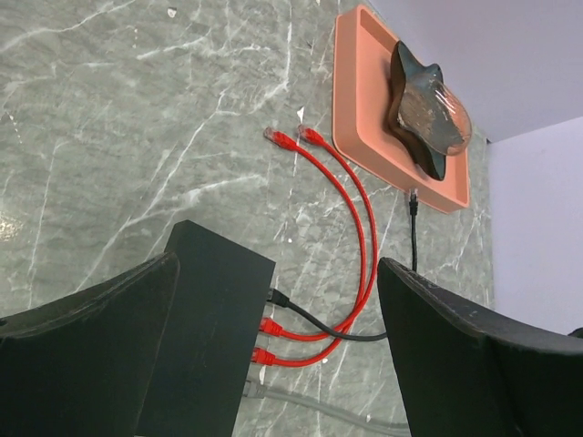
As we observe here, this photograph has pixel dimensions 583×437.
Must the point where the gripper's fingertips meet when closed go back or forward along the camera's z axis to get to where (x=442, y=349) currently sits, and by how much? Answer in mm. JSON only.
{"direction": "back", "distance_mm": 64}

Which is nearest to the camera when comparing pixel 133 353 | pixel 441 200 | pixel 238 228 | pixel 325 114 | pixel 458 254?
pixel 133 353

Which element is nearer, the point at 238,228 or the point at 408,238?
the point at 238,228

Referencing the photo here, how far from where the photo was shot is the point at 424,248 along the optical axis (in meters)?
0.59

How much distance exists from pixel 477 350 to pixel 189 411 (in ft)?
0.85

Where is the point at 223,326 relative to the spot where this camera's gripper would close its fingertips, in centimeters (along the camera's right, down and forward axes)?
(-5.0, 7.1, 14.8)

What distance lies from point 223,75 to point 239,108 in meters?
0.04

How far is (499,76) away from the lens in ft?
2.33

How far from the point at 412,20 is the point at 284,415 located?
65.4 cm

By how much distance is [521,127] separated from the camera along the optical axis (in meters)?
0.84

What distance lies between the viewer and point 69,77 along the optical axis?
0.27 metres

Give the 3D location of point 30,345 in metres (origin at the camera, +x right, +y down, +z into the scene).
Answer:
(-0.049, 0.023, 0.066)

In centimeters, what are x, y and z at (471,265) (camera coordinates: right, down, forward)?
(36.0, 8.8, 70.5)

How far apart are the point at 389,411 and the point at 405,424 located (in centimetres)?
4.4

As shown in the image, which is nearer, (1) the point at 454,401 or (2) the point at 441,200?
(1) the point at 454,401

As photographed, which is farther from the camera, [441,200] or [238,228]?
[441,200]

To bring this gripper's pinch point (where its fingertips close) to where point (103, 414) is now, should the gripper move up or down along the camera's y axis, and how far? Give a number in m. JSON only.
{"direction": "down", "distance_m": 0.033}

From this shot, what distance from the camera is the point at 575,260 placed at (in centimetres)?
70.9

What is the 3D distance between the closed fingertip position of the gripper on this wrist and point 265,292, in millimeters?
190

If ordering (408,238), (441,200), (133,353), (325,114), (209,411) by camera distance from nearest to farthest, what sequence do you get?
(133,353), (209,411), (325,114), (408,238), (441,200)

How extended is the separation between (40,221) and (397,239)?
0.45 metres

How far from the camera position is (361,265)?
472 millimetres

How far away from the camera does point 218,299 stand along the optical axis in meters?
0.30

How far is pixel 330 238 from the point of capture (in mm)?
440

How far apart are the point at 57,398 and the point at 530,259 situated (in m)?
0.90

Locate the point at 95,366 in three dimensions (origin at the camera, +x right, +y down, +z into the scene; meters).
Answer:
(-0.049, 0.036, 0.088)

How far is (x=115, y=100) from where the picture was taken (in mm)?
293
